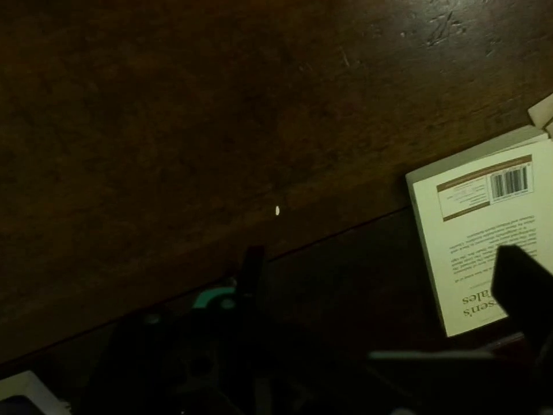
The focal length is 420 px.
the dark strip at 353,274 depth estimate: 427 mm.
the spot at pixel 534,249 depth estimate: 403 mm.
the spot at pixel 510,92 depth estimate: 368 mm.
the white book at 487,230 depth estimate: 389 mm.
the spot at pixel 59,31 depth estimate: 331 mm.
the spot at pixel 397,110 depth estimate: 367 mm.
